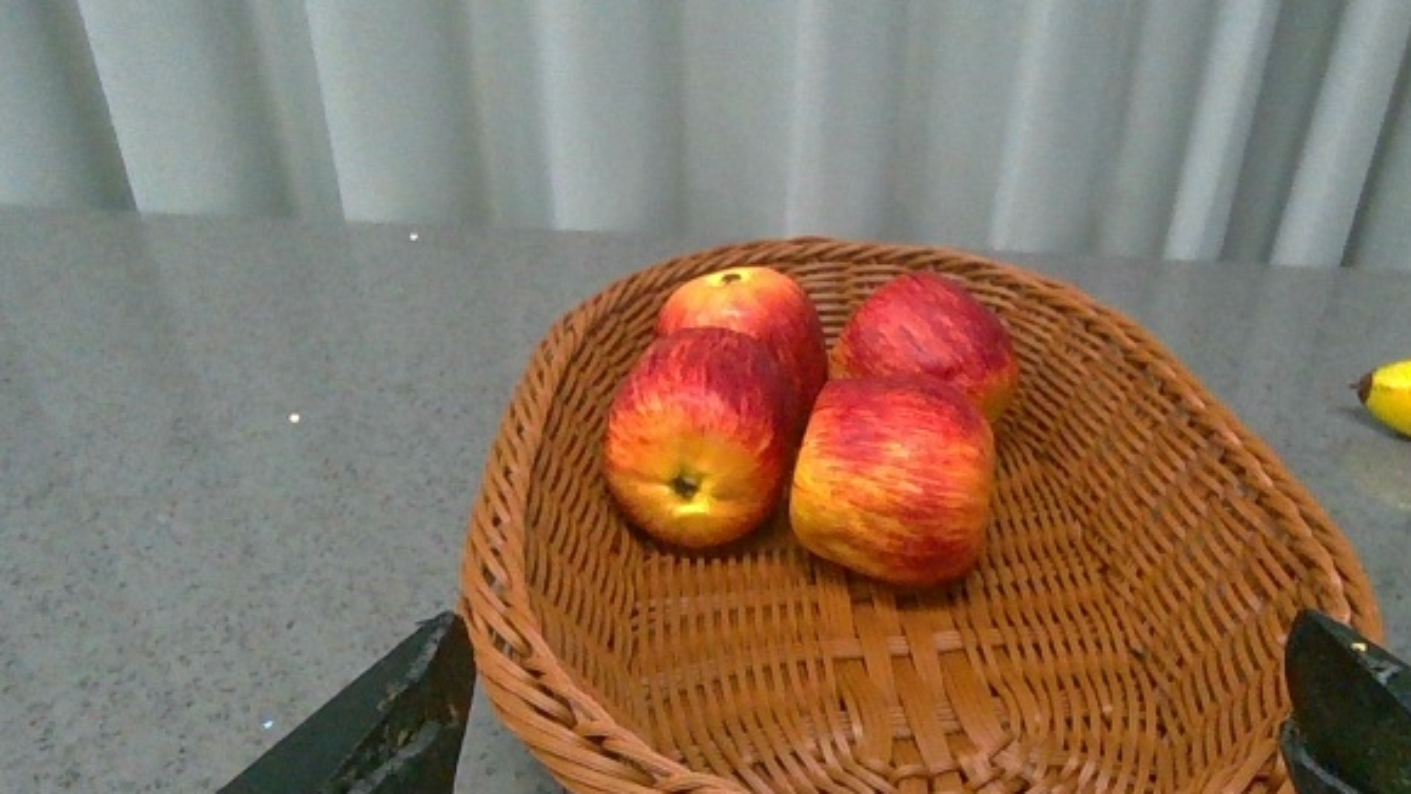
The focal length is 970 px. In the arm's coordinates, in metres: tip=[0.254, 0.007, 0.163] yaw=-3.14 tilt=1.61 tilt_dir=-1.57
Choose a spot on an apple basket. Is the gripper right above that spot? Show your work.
Apple basket: at (732, 787)
Going straight down, the gripper lands: below the picture
Error right in the picture ~ -0.014 m
Error up in the picture ~ 0.051 m
Picture right, in the arm's axes = (cos(yaw), sin(yaw)) = (cos(-3.14), sin(-3.14)) = (-1.000, -0.002)
Picture up, in the arm's axes = (-sin(yaw), cos(yaw)) = (0.002, -1.000)
Move = error right * picture right + error up * picture up = -0.014 * (-1.000, -0.002) + 0.051 * (0.002, -1.000) = (0.014, -0.051) m
Goal = tip + move = (0.254, 0.007) + (0.014, -0.051) = (0.268, -0.044) m
Length of the move = sqrt(0.014**2 + (-0.051)**2) = 0.053 m
Lined up (within 0.02 m)? 0.053 >= 0.02, so no
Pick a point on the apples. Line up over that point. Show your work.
Apples: at (892, 474)
Going straight down, the gripper lands: below the picture
Error right in the picture ~ 0.029 m
Error up in the picture ~ 0.172 m
Picture right, in the arm's axes = (cos(yaw), sin(yaw)) = (cos(-3.14), sin(-3.14)) = (-1.000, -0.002)
Picture up, in the arm's axes = (-sin(yaw), cos(yaw)) = (0.002, -1.000)
Move = error right * picture right + error up * picture up = 0.029 * (-1.000, -0.002) + 0.172 * (0.002, -1.000) = (-0.029, -0.172) m
Goal = tip + move = (0.254, 0.007) + (-0.029, -0.172) = (0.225, -0.165) m
Length of the move = sqrt((-0.029)**2 + (-0.172)**2) = 0.174 m
Lined up already (within 0.02 m)? 0.174 >= 0.02, so no
